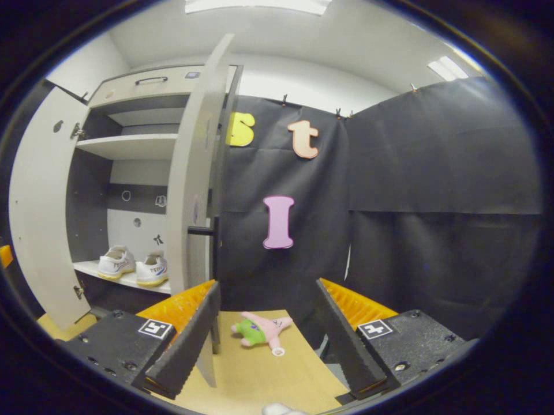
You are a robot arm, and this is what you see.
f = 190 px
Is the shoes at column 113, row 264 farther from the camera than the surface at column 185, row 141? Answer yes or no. Yes
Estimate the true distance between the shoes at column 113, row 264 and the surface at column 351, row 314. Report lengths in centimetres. 56.9
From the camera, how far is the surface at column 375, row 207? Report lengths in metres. 0.882
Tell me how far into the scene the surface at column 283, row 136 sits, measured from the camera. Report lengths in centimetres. 101.2
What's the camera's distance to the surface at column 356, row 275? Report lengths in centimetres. 96.5
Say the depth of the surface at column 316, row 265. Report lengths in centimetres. 100.9
